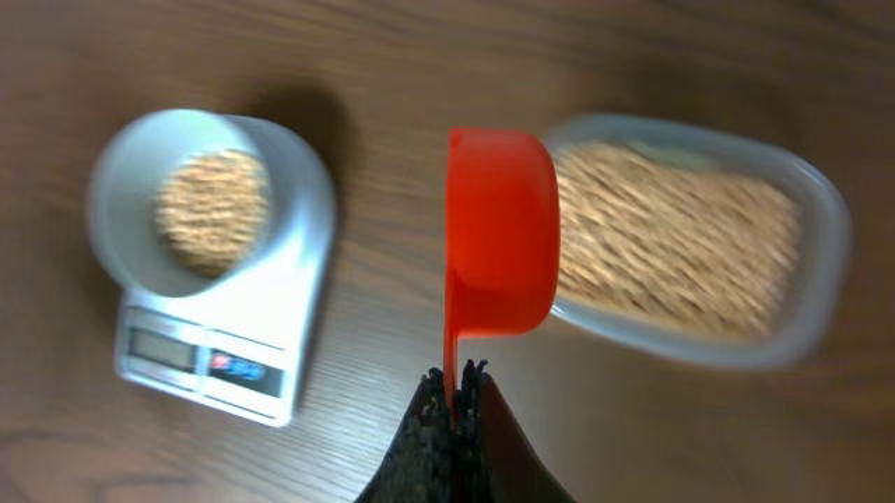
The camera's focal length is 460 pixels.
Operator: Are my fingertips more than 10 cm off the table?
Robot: yes
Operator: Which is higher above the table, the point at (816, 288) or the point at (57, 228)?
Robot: The point at (816, 288) is higher.
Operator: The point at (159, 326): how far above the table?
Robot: Its height is 2.0 cm.
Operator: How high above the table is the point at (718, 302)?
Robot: Its height is 5.1 cm.
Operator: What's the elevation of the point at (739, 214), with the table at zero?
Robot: It's 5.3 cm up.
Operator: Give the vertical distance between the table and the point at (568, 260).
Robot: It's 5.6 cm up.
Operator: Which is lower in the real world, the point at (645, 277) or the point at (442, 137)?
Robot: It's the point at (442, 137).
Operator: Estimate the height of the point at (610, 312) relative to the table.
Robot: It's 6.2 cm up.
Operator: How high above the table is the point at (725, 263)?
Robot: Its height is 5.2 cm.
